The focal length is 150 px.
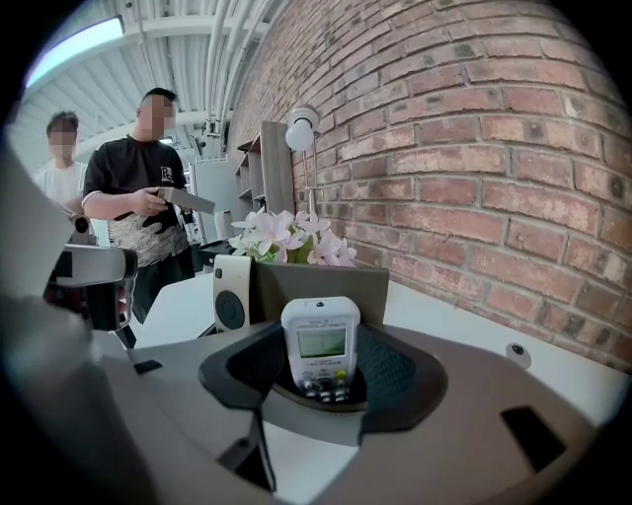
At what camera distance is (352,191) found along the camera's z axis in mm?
412

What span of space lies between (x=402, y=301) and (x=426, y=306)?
2.05 inches

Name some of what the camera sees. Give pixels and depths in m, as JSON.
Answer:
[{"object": "brown holder", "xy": [317, 276], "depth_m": 0.106}, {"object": "round dial", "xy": [230, 293], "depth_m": 0.109}, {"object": "white remote control", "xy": [321, 345], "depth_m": 0.089}]

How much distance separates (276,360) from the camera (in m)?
0.079

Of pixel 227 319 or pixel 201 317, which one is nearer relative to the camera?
pixel 227 319

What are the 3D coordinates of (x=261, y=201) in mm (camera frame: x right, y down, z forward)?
(-275, -232, 652)

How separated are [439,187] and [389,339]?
11.97 inches

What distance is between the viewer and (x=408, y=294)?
313mm

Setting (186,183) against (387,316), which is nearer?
(387,316)

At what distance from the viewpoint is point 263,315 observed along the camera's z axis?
12.3 centimetres

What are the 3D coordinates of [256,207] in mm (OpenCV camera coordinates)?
(-369, -252, 805)

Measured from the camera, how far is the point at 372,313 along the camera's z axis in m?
0.099

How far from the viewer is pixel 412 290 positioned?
32.6cm

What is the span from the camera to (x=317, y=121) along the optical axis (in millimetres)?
233

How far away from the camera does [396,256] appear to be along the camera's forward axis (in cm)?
34.9

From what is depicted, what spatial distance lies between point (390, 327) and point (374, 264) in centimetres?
34.8

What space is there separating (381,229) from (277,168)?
520 mm

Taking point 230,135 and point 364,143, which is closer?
point 364,143
